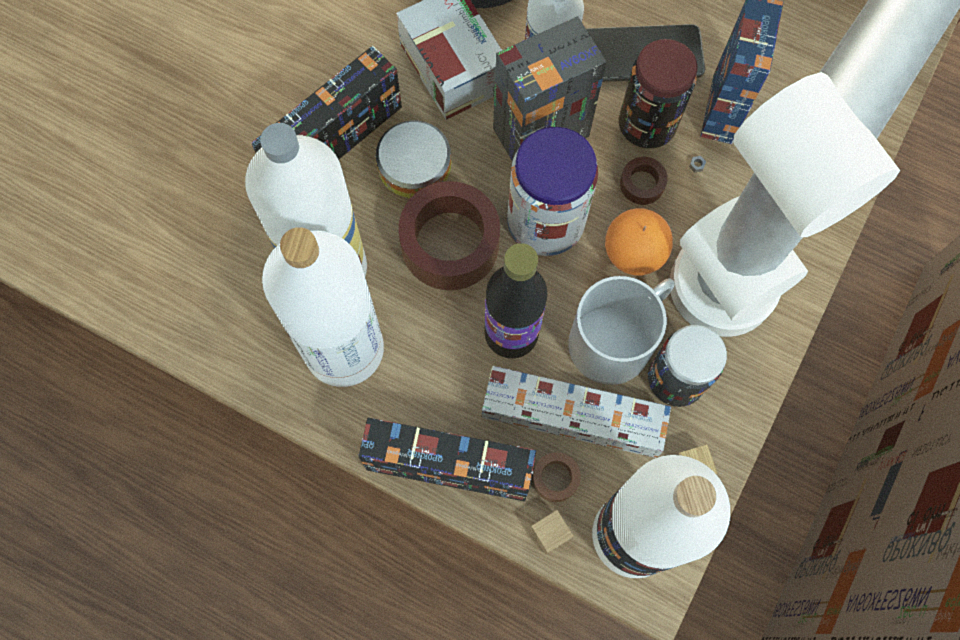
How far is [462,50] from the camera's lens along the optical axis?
1.168 meters

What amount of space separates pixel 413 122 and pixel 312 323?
366 millimetres

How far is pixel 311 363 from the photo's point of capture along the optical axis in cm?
105.0

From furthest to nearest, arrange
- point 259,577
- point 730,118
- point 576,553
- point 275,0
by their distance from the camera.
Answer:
point 259,577
point 275,0
point 730,118
point 576,553

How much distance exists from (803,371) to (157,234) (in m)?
1.175

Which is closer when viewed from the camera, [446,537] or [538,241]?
[538,241]

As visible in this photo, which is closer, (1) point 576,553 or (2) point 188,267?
(1) point 576,553

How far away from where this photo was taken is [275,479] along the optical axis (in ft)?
5.850

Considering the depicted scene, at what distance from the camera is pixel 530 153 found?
1037mm

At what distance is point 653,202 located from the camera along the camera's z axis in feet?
3.896

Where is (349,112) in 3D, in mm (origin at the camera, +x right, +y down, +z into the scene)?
(-143, -227, 1132)

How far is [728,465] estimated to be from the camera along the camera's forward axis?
1099mm

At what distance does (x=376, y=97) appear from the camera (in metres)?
1.152

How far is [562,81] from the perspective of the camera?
104.6cm

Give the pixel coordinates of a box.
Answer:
[348, 104]

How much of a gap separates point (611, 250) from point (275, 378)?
39.0cm

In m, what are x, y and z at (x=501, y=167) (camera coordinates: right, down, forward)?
(0.025, -0.177, 1.199)

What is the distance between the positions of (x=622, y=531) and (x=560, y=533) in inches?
6.78
